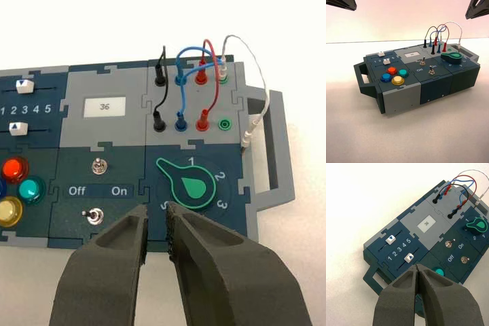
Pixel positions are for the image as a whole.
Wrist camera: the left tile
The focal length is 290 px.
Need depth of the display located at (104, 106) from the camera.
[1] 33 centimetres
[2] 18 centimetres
1
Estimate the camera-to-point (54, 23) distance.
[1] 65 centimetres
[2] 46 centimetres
2
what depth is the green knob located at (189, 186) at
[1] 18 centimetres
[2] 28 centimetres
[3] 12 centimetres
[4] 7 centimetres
2
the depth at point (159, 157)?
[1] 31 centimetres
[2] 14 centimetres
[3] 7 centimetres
1
